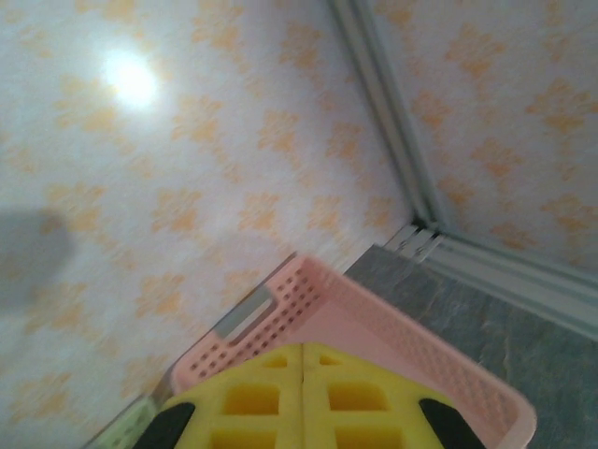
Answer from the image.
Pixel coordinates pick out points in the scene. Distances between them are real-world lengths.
The distance of point (x=311, y=246) from point (x=374, y=342) is about 14.6 cm.
The estimated depth of point (x=86, y=234) from the camera is 34.0 cm.
Between point (x=311, y=246) and point (x=388, y=23), the one closer to the camera is point (x=388, y=23).
From the viewpoint of this photo, point (x=374, y=342) is 40.8 cm away.
Between point (x=236, y=65) and point (x=279, y=309), the lens is nearest to point (x=236, y=65).
The depth of point (x=209, y=221) is 40.2 cm.
distance from point (x=236, y=65) to point (x=388, y=23) is roughly 17.1 cm
